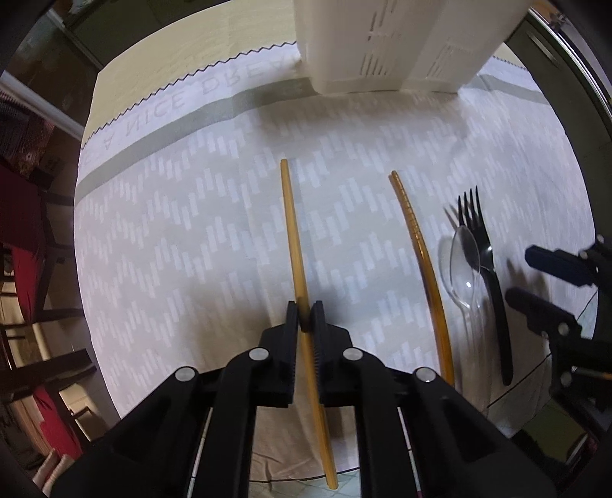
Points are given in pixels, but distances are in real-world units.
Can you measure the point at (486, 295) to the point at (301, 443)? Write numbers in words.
Six inches.

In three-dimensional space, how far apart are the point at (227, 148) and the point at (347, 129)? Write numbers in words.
Three inches.

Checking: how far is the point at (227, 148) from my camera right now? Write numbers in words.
Five inches.

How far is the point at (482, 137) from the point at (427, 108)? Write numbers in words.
Two inches.

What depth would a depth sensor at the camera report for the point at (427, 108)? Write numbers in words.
Five inches.

